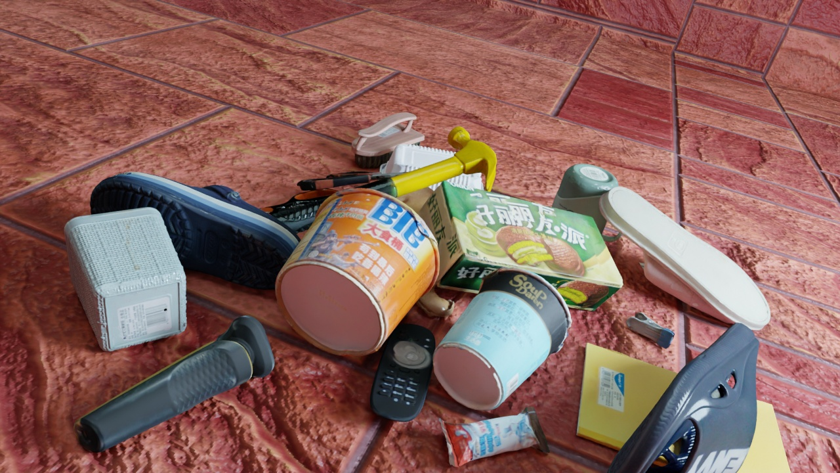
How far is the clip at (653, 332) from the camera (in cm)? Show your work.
Opposite edges: (627, 318), (671, 342)
True size across the view: about 6.1 cm
Size in pixels = sqrt((671 - 627)^2 + (342 - 318)^2) = 50 px
Focal length: about 600 px
Depth = focal length * true size / size in pixels = 600 * 6.1 / 50 = 73.2 cm
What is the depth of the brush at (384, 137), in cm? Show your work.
Opposite edges: (352, 149), (416, 116)
True size across the view: about 12.1 cm
Size in pixels = sqrt((416 - 352)^2 + (149 - 116)^2) = 72 px
Depth = focal length * true size / size in pixels = 600 * 12.1 / 72 = 100.8 cm
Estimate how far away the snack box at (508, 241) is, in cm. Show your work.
Opposite edges: (433, 232), (619, 272)
True size across the view: about 23.0 cm
Size in pixels = sqrt((619 - 433)^2 + (272 - 232)^2) = 190 px
Depth = focal length * true size / size in pixels = 600 * 23.0 / 190 = 72.6 cm
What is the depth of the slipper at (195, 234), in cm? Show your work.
Opposite edges: (99, 182), (275, 284)
True size across the view: about 22.9 cm
Size in pixels = sqrt((275 - 99)^2 + (284 - 182)^2) = 203 px
Depth = focal length * true size / size in pixels = 600 * 22.9 / 203 = 67.7 cm
